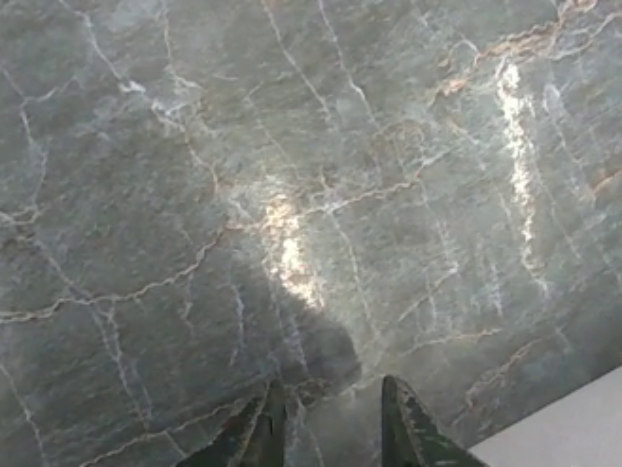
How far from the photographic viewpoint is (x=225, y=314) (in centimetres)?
14.6

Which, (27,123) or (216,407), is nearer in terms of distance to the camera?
(27,123)

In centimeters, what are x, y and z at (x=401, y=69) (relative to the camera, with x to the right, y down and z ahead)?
(1.8, -3.2, 14.8)

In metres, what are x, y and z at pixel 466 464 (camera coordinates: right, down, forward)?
(0.020, 0.030, 0.095)

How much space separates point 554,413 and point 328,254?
6.9 centimetres

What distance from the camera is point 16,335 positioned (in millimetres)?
133

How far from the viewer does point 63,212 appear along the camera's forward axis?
0.132m

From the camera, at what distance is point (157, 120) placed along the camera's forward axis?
13.5 centimetres

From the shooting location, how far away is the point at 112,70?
13.1cm

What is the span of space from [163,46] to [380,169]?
4.8cm

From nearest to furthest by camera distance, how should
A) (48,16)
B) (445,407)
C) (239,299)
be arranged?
(48,16), (239,299), (445,407)

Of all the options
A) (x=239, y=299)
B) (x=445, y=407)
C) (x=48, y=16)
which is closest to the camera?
(x=48, y=16)

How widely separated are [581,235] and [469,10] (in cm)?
5.8

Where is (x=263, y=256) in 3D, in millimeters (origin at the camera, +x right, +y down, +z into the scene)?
(-9, 5, 146)

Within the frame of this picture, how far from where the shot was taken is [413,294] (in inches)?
6.25

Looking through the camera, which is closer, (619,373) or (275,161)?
(275,161)

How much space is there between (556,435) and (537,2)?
93mm

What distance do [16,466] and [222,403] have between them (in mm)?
40

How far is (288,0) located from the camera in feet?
0.453

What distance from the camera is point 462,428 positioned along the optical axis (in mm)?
170

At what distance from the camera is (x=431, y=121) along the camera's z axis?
152mm
